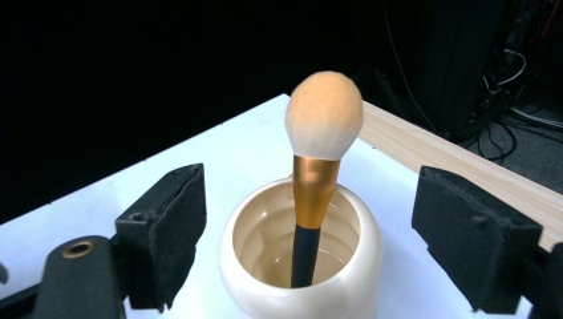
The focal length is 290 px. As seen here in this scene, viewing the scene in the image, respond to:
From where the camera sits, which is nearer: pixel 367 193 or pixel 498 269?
pixel 498 269

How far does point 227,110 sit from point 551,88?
1.476 m

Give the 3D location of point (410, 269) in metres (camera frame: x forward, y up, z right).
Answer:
(0.244, -0.093, 0.110)

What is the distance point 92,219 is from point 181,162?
0.125m

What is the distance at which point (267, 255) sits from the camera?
218mm

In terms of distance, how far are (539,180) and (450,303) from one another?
123.6cm

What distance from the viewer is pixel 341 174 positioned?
0.338 meters

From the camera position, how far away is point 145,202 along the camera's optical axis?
0.070m

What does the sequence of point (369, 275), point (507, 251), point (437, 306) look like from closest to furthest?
point (507, 251) → point (369, 275) → point (437, 306)

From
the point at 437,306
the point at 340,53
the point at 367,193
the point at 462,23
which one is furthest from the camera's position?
the point at 340,53

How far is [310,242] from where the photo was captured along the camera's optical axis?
18.5cm

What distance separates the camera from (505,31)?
1.168 meters

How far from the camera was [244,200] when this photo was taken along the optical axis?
0.657ft

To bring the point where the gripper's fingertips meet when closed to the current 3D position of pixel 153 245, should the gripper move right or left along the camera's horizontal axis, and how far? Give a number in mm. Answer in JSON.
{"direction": "left", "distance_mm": 37}

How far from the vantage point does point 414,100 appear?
51.85 inches

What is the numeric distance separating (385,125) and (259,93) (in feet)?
2.655

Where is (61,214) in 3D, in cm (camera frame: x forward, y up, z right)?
(35.7, -6.9, -27.4)

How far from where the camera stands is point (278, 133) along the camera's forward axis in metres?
0.418

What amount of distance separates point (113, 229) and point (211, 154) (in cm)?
14.9

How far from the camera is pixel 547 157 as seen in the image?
1.170 m

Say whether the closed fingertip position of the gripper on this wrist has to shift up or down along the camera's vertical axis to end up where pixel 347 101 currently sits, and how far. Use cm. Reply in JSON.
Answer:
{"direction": "up", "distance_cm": 4.0}

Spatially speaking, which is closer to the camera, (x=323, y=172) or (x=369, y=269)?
(x=369, y=269)

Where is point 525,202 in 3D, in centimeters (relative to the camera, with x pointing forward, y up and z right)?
(29.9, -4.5, 25.5)

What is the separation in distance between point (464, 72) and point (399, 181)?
1032mm

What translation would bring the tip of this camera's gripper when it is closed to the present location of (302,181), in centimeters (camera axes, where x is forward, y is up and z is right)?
(6.7, -0.7, 0.4)

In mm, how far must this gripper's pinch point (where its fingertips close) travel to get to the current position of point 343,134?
68
